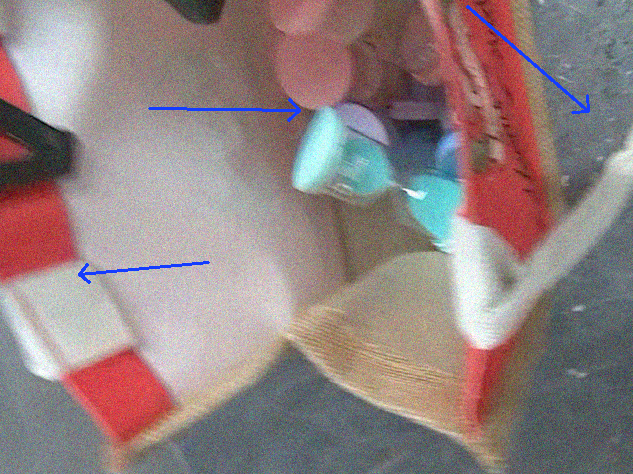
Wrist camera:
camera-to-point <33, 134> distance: 25.2cm.
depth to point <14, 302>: 25.3cm.
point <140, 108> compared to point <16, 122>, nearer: Point <16, 122>.
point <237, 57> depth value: 35.2cm.
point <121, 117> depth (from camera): 28.9cm.
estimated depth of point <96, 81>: 27.8cm.
